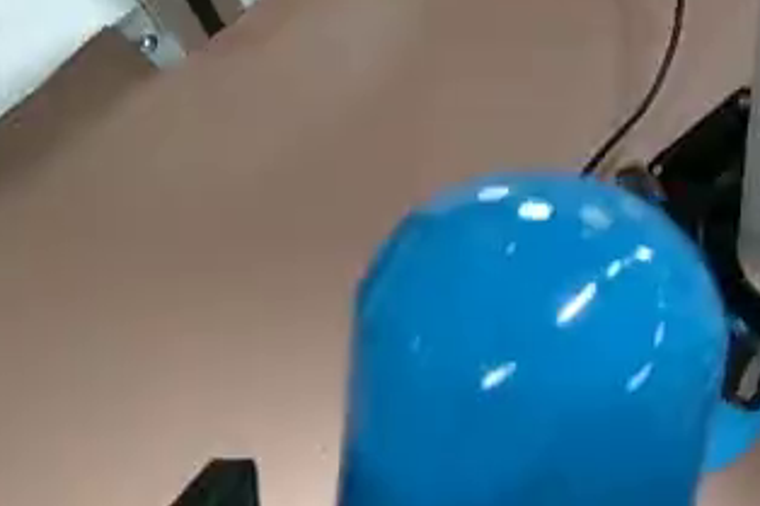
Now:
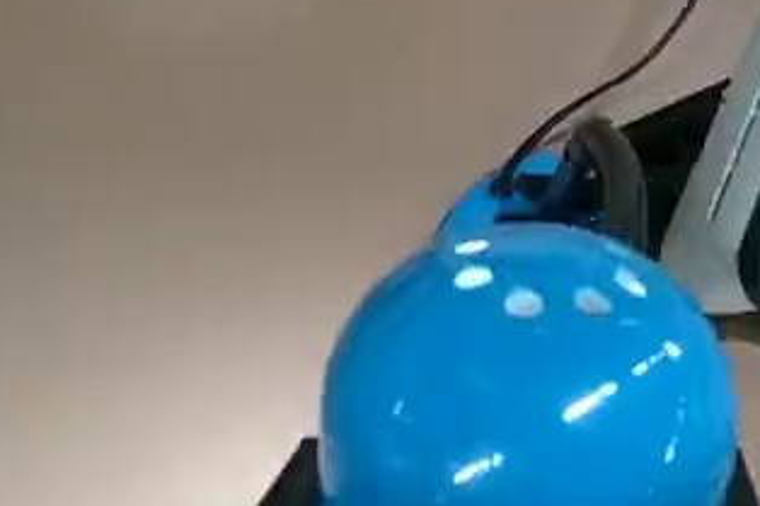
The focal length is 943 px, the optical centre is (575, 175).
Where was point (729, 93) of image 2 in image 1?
[752, 96]
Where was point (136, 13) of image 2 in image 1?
[162, 189]
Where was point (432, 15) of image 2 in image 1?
[436, 111]
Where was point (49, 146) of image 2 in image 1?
[116, 337]
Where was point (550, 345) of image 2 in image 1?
moved
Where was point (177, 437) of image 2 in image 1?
out of view
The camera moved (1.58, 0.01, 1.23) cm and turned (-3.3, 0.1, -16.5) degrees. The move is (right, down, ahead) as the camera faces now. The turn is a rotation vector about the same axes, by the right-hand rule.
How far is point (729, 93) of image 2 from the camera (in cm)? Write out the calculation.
Match in image 1: (752, 96)
Lens distortion: small
Without the rotation = (752, 96) rotated by (3.3, -0.1, 16.5) degrees = (774, 95)
Disparity in x = 774 − 729 = 45 px
Pixels from centre = 774 − 575 = 199 px
Depth = (focal length × move right − pixels from centre × move ahead) / disparity = (943 × 1.58 − 199 × 1.23) / 45 = (1489.94 − 244.77) / 45 = 1245.17 / 45 = 27.7 cm
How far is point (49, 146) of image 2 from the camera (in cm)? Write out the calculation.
Match in image 1: (116, 337)
Lens distortion: small
Without the rotation = (116, 337) rotated by (3.3, -0.1, 16.5) degrees = (97, 146)
Disparity in x = 97 − 49 = 48 px
Pixels from centre = 97 − 575 = -478 px
Depth = (focal length × move right − pixels from centre × move ahead) / disparity = (943 × 1.58 − (-478) × 1.23) / 48 = (1489.94 − (-587.94)) / 48 = 2077.88 / 48 = 43.3 cm
